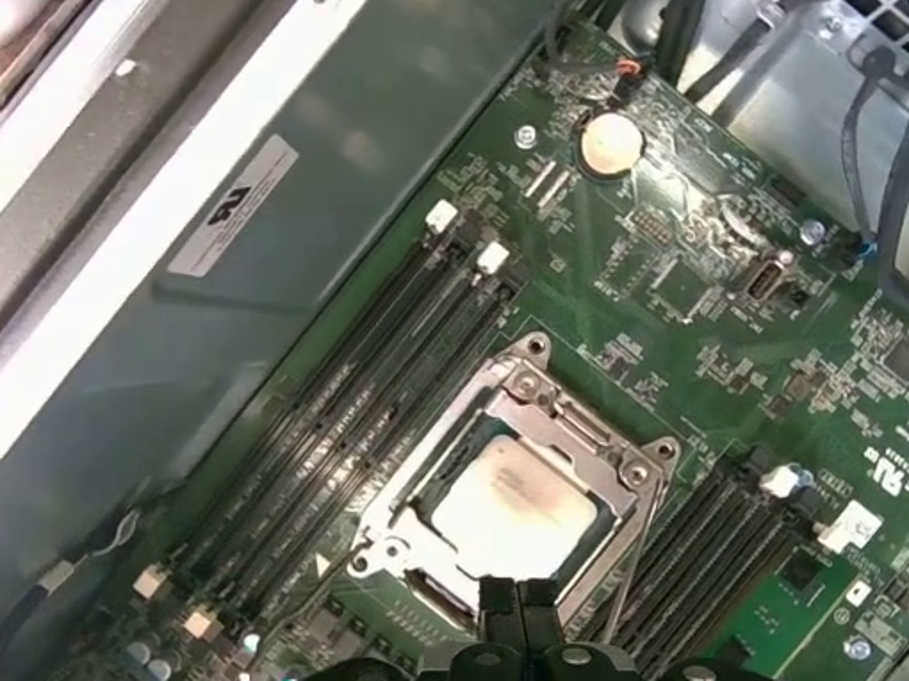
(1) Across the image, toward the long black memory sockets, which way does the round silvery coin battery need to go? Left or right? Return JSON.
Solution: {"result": "left"}
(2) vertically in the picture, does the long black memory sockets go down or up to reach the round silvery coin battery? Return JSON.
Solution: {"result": "up"}
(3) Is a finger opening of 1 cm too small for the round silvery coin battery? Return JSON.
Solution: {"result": true}
